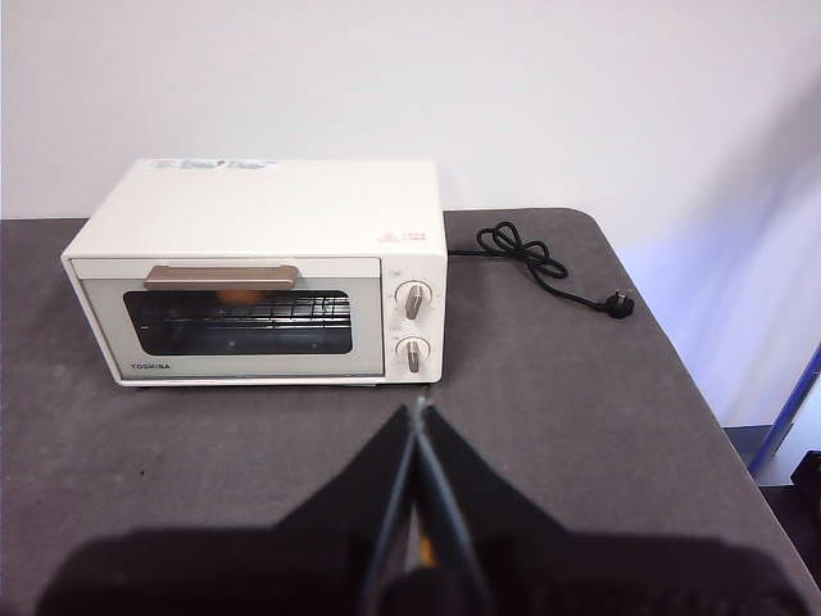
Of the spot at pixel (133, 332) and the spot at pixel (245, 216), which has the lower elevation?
the spot at pixel (133, 332)
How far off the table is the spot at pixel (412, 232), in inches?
roughly 8.0 inches
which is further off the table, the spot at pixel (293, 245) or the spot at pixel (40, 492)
the spot at pixel (293, 245)
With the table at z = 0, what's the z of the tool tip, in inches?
roughly 15.9 inches
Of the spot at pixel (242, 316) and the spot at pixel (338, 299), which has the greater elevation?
the spot at pixel (338, 299)
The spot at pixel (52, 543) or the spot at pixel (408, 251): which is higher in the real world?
the spot at pixel (408, 251)
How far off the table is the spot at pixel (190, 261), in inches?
roughly 7.5 inches
